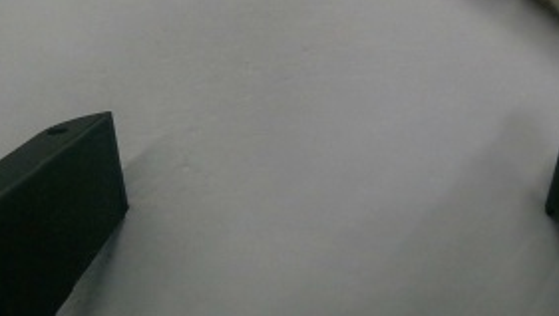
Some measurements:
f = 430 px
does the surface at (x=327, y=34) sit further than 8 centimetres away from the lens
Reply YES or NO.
YES
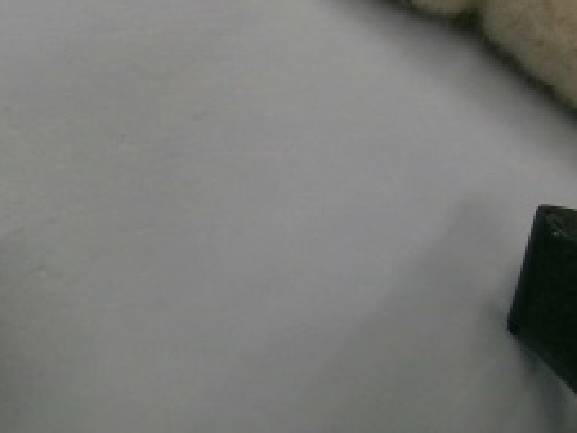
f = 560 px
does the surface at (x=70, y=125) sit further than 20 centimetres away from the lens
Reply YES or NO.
NO
